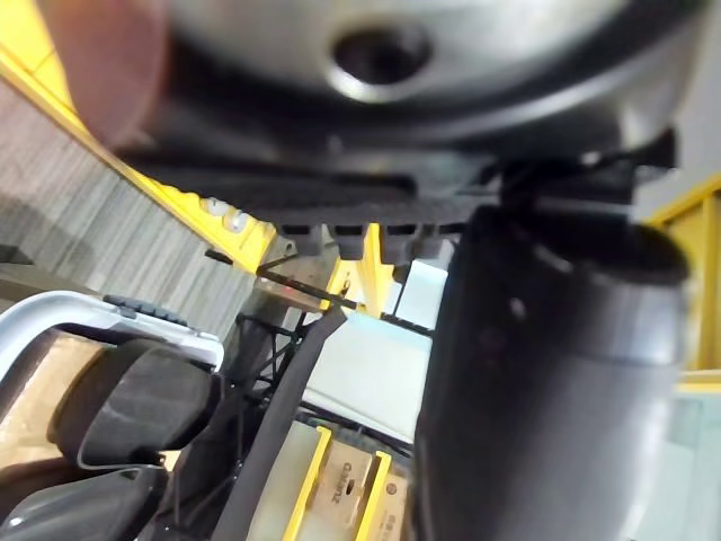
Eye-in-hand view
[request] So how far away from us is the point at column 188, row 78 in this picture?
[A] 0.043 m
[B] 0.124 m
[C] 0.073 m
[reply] [A] 0.043 m
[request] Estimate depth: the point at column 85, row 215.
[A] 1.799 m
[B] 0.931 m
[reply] [B] 0.931 m
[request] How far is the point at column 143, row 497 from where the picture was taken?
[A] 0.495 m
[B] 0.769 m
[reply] [A] 0.495 m
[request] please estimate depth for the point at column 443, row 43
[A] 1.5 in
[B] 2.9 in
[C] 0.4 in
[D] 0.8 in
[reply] [A] 1.5 in
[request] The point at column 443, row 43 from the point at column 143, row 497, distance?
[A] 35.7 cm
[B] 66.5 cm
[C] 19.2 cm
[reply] [B] 66.5 cm
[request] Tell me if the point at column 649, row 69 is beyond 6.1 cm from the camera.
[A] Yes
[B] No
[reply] [B] No
